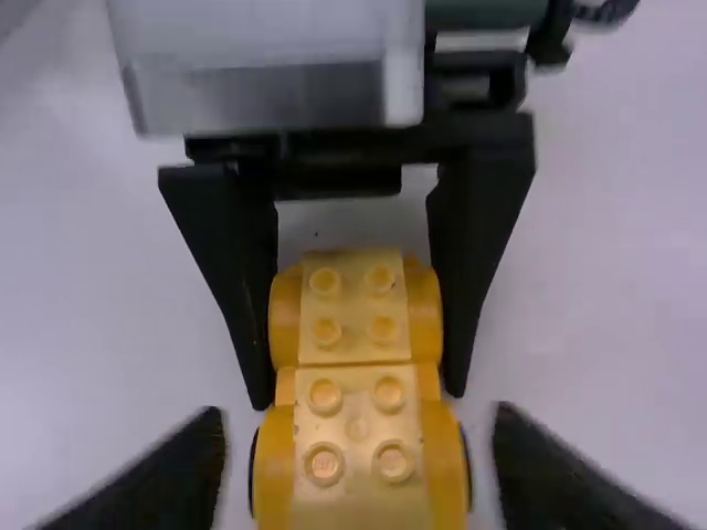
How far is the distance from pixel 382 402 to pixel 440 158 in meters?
0.071

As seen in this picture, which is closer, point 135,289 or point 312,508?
point 312,508

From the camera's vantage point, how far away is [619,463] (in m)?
0.139

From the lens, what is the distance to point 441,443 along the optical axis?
104 millimetres

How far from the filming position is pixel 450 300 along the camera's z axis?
0.132 meters

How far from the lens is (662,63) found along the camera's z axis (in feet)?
0.838

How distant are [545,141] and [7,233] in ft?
0.872

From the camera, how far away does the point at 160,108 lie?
3.05 inches

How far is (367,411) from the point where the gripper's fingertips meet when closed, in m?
0.015

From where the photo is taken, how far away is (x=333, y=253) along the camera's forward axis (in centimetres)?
14.0

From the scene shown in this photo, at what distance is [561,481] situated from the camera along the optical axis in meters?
0.071

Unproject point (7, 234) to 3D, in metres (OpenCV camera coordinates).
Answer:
(-0.162, -0.017, 0.200)

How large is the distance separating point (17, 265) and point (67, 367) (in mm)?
62

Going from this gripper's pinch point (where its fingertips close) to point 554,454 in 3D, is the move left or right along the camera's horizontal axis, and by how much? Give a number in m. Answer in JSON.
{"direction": "right", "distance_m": 0.035}

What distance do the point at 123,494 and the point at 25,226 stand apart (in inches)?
7.49

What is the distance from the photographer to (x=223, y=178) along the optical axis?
11.5cm

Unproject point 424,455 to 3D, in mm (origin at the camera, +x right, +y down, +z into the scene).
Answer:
(17, 44, 102)

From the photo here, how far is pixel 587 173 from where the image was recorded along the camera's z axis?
0.209 metres

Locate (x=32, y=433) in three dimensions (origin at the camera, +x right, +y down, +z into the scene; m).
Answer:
(-0.113, 0.057, 0.150)

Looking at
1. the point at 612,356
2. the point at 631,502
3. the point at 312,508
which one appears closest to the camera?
the point at 631,502

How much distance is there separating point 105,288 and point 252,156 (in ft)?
0.344

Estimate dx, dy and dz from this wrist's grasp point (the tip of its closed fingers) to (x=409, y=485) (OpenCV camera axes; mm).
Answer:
(12, 15, 4)

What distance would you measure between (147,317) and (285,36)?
0.452 ft

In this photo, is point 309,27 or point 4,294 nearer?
point 309,27

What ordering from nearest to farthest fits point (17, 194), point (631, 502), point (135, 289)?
1. point (631, 502)
2. point (135, 289)
3. point (17, 194)

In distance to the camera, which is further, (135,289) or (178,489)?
(135,289)

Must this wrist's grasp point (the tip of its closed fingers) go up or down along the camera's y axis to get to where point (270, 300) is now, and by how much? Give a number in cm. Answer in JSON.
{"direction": "up", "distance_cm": 2.5}
